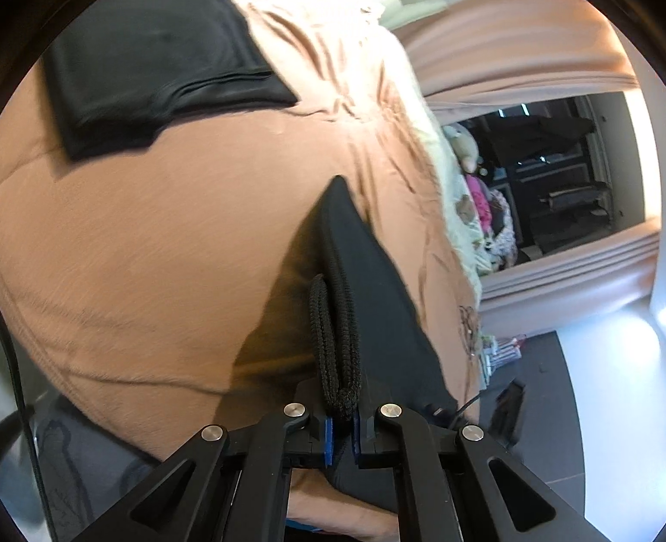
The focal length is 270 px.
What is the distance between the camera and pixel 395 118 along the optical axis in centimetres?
83.9

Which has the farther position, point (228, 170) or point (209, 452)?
point (228, 170)

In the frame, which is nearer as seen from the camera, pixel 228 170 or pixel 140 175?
pixel 140 175

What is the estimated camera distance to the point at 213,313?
0.558ft

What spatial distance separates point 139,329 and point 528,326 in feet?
7.363

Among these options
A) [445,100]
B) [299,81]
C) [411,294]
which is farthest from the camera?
[445,100]

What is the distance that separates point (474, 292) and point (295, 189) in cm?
116.4

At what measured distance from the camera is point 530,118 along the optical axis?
4.345 ft

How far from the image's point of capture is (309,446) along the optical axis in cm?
6.6

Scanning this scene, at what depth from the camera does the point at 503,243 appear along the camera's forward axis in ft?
5.428

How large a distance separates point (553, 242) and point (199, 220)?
2.333 metres

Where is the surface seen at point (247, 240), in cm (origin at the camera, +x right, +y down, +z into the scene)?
(-7.2, -2.6, 21.8)

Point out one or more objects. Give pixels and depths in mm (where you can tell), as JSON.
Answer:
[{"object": "tan blanket", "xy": [156, 256], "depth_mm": 146}, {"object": "folded black garment", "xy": [156, 66]}]

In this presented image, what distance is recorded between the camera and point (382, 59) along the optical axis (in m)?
0.735

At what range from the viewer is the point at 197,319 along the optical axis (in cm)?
15.9

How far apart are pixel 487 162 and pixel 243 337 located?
7.427ft

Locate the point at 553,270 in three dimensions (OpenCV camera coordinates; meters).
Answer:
(1.514, -0.032, 1.364)

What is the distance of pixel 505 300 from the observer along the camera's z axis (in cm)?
162.1
